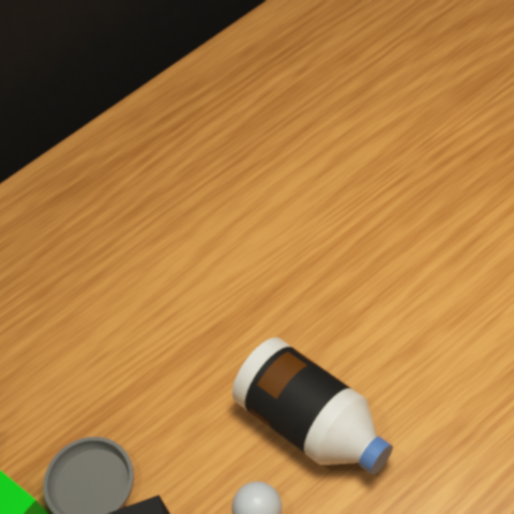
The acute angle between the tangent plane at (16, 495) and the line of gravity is 90°.
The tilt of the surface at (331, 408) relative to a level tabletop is 1°.
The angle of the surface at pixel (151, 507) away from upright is 90°.
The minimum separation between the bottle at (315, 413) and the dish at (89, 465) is 4.2 inches.
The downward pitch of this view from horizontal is 56°.
